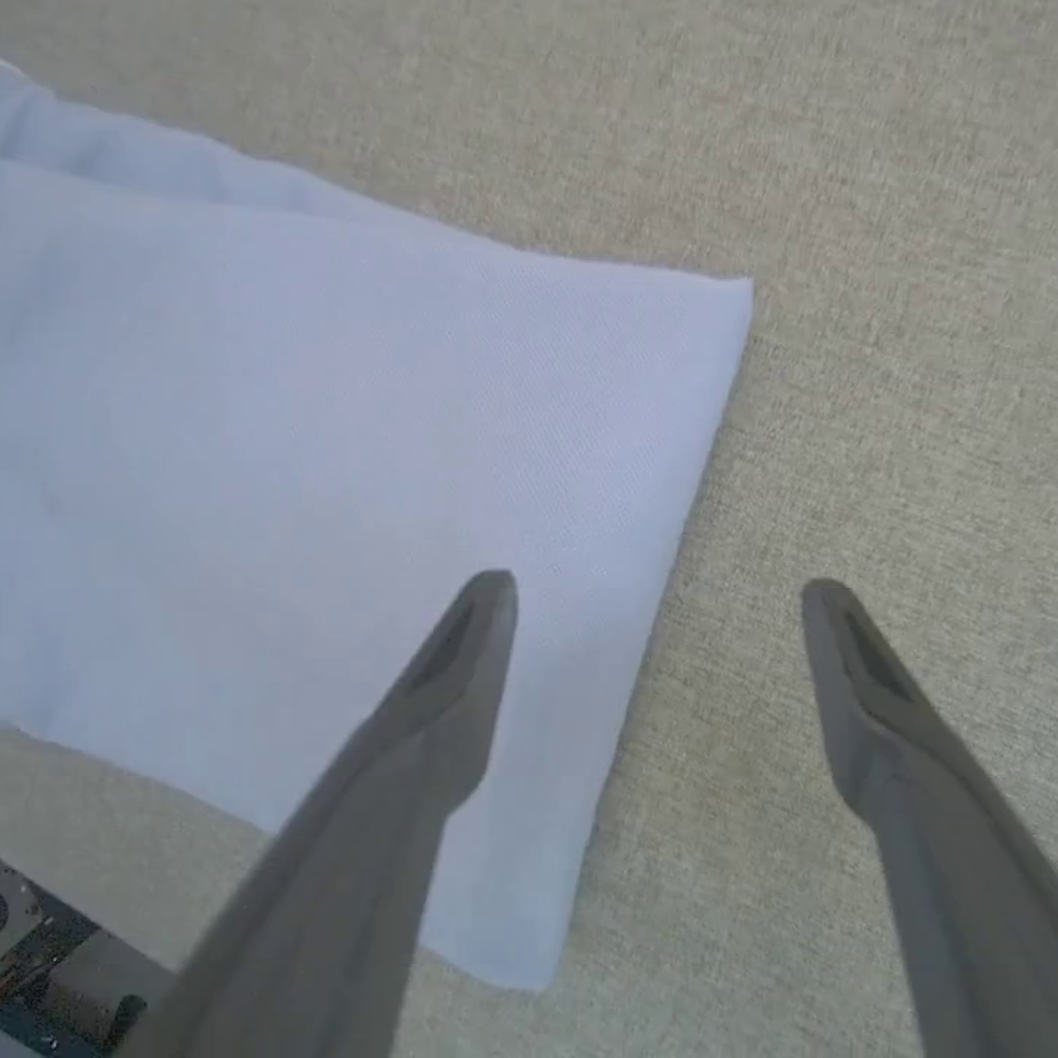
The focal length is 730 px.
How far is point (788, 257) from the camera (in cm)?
17.7
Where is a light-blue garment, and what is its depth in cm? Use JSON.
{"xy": [210, 401], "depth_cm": 16.9}
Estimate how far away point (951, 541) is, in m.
0.162
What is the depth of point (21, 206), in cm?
16.7
